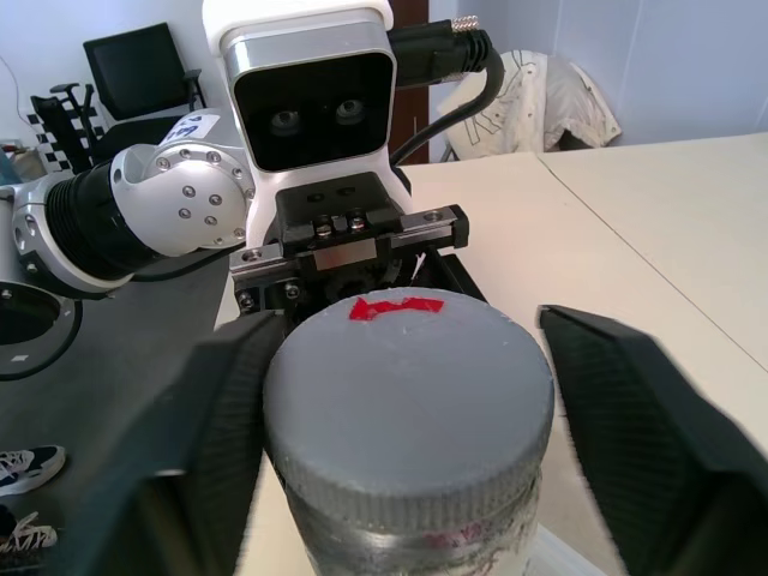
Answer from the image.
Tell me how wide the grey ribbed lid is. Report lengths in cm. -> roughly 4.6 cm
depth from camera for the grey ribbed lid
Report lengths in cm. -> roughly 7.1 cm
